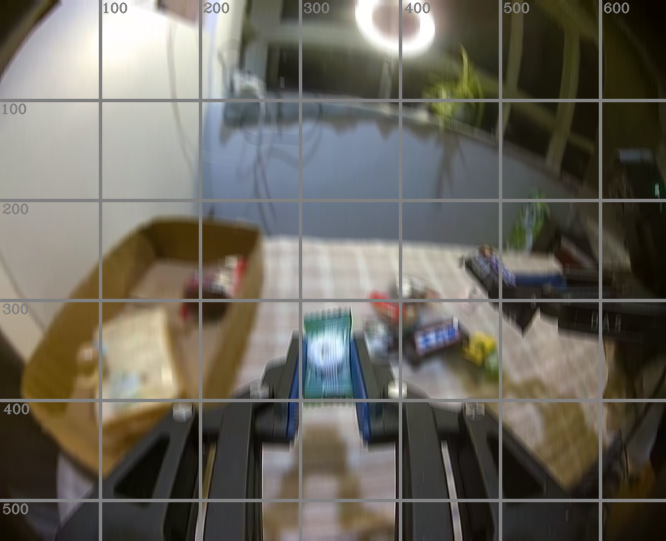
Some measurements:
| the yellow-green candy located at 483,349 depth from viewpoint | 22.8 centimeters |
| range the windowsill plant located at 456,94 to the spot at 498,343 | 72.9 centimeters |
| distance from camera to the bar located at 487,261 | 17.1 centimeters |
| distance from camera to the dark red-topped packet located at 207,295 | 21.7 centimeters |
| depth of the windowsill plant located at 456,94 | 56.3 centimeters |
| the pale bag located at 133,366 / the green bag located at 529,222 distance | 115.9 centimeters |
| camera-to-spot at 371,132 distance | 62.6 centimeters |
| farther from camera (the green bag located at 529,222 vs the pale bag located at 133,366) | the green bag |
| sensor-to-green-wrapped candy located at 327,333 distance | 12.8 centimeters |
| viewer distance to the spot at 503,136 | 130.1 centimeters |
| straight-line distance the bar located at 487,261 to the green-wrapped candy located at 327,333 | 13.6 centimeters |
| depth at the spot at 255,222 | 76.0 centimeters |
